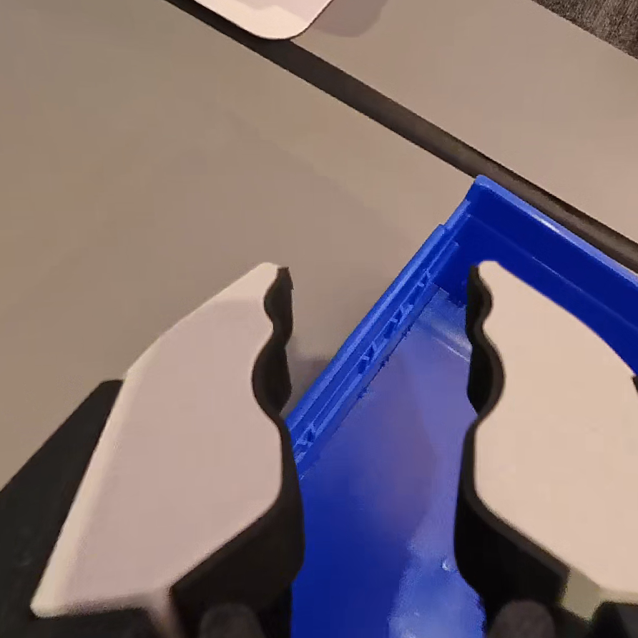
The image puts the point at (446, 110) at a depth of 15.9 in.
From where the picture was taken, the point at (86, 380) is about 13.1 in away.
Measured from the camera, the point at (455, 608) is 11.8 in away.
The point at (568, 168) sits 15.4 in from the camera.
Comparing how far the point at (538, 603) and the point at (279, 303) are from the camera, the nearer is the point at (538, 603).
